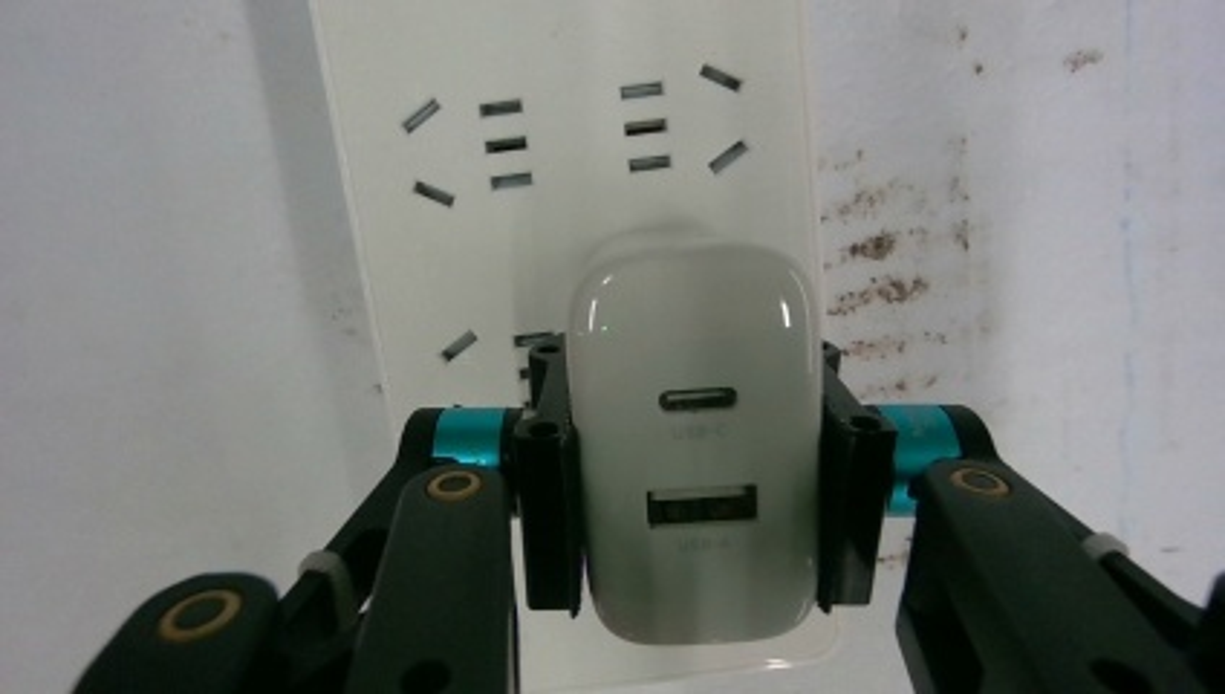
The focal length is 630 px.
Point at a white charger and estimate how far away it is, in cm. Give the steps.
Pixel: (691, 478)
Edge pixels: (684, 251), (719, 642)
Size in pixels = sqrt((719 - 684)^2 + (642 - 251)^2) = 393 px
Real size: about 5.1 cm
Distance from the camera = focal length * real size / size in pixels = 630 * 5.1 / 393 = 8.2 cm
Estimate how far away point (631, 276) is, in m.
0.075
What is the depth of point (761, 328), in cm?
7.5
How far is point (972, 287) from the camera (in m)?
0.147
